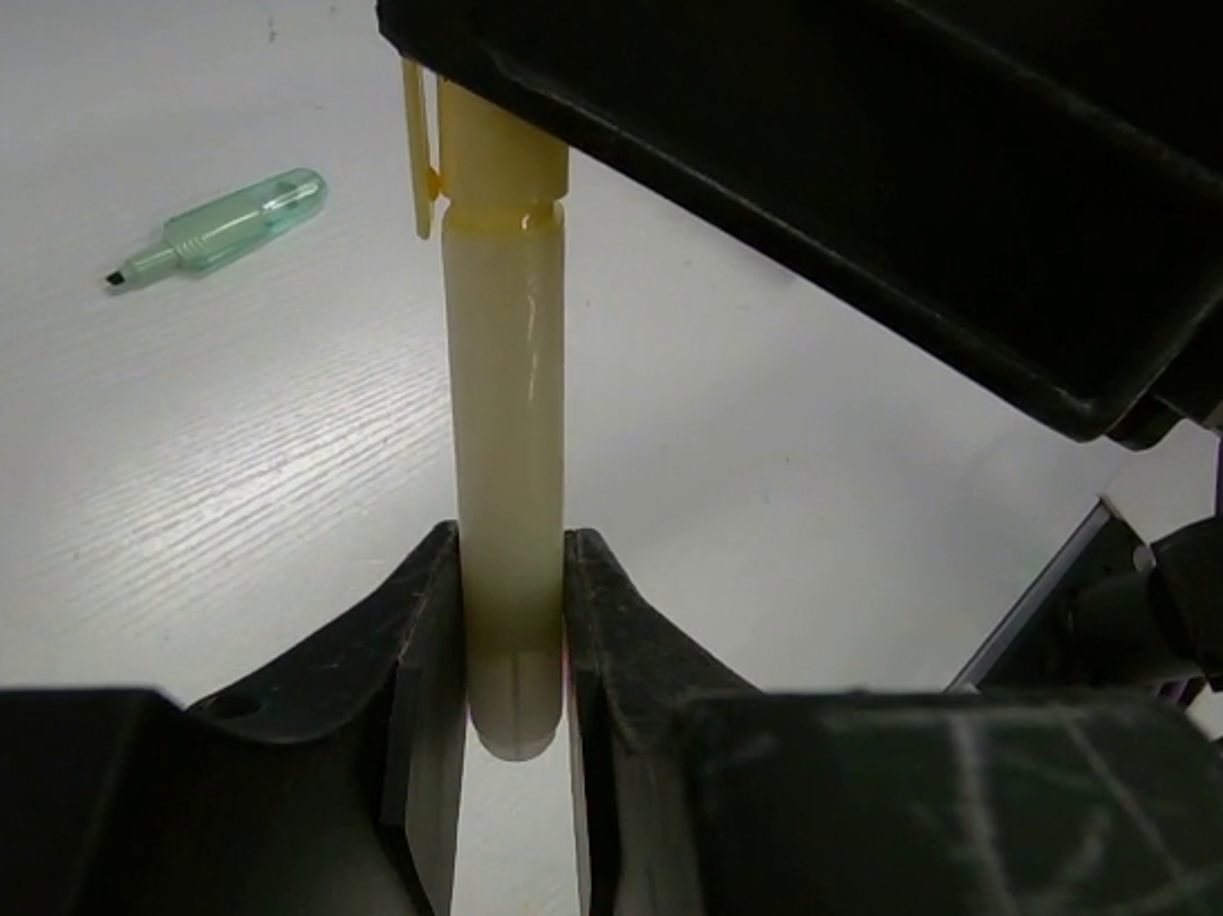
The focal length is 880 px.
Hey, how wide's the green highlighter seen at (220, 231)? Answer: About 1.1 in.
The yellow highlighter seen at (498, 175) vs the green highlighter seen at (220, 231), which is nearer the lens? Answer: The yellow highlighter.
